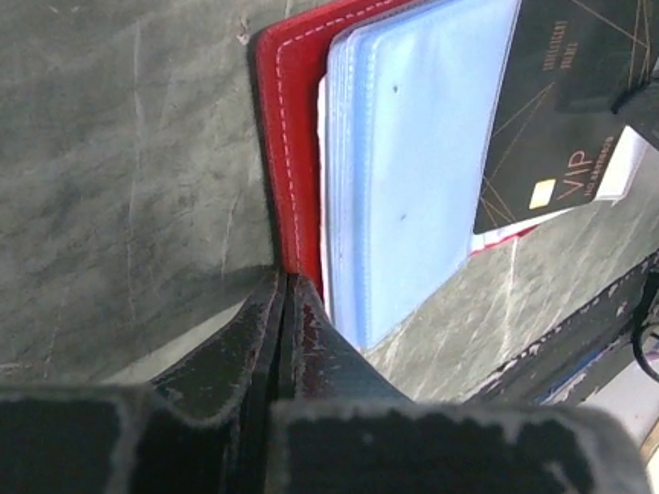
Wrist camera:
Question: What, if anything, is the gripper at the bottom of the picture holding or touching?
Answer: The gripper's tips are at the edge of the red cover, though it's hard to tell whether they are gripping it.

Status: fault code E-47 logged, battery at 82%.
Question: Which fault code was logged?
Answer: Fault code E-47

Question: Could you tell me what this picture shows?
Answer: A dark gripper reaches toward an open red card holder with clear plastic sleeves and a black VIP card, lying on a scuffed grey surface.

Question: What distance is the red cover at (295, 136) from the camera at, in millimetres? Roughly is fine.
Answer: 129

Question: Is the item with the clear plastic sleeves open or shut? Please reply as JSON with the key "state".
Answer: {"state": "open"}

